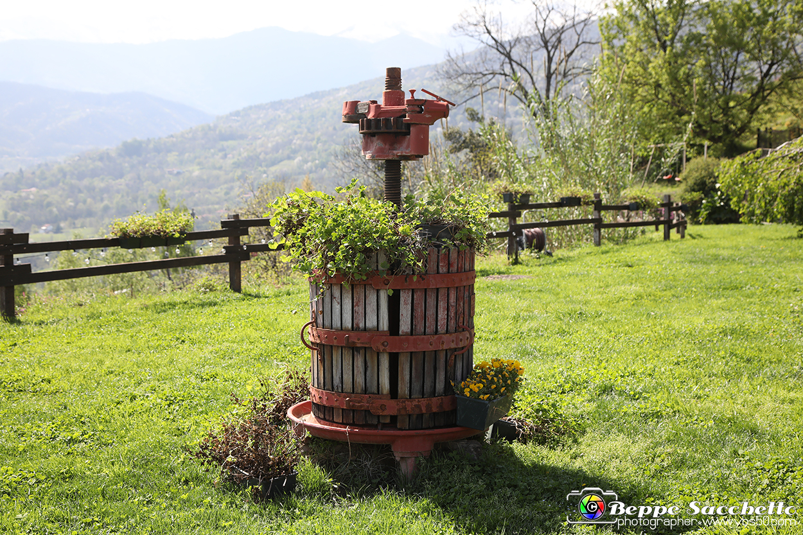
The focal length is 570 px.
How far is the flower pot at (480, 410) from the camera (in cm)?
350.0
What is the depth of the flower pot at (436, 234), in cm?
359.0
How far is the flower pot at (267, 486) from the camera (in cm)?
337.5
